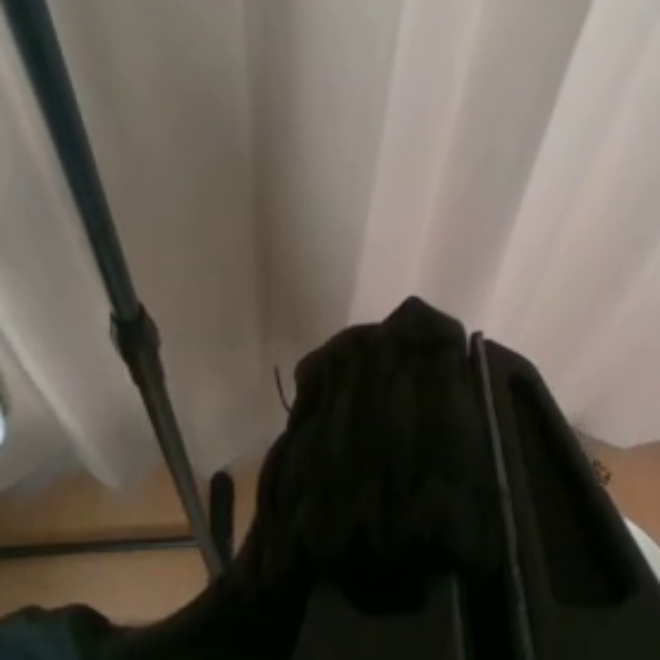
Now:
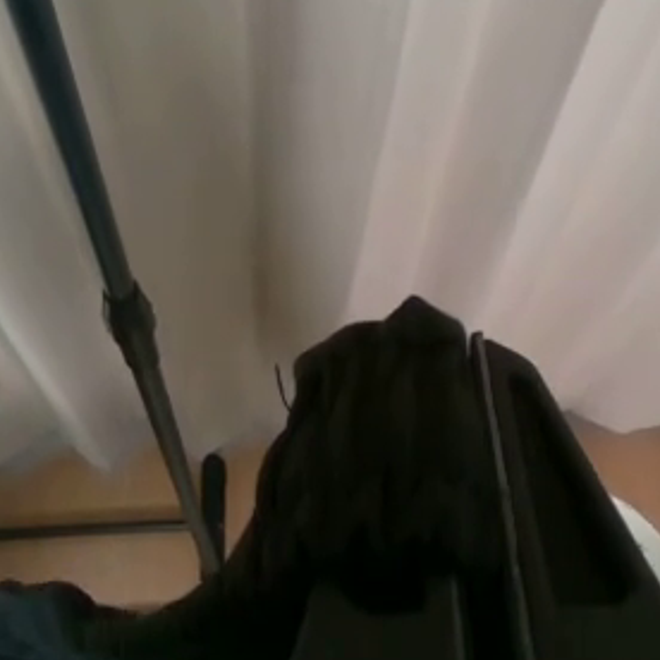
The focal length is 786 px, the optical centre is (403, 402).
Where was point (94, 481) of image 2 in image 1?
[105, 500]
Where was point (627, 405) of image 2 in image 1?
[629, 419]
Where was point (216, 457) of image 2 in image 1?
[224, 475]
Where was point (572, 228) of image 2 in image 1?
[563, 246]
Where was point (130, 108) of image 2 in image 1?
[136, 141]
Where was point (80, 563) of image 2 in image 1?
[93, 579]
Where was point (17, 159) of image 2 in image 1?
[31, 189]
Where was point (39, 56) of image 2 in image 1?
[50, 100]
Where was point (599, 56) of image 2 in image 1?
[578, 83]
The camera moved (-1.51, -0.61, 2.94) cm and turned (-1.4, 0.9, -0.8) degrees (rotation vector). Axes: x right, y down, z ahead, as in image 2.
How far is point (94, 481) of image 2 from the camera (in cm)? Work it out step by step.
In image 1: (105, 500)
Lens distortion: small
Corrected for the turn = (105, 500) rotated by (1.4, -0.9, 0.8) degrees = (90, 477)
Shift in x = 90 - 94 = -4 px, too small to triangulate
Depth ≈ 130.7 cm
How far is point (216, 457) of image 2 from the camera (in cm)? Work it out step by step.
In image 1: (224, 475)
Lens distortion: small
Corrected for the turn = (224, 475) rotated by (1.4, -0.9, 0.8) degrees = (210, 453)
Shift in x = 210 - 216 = -6 px, too small to triangulate
Depth ≈ 133.0 cm
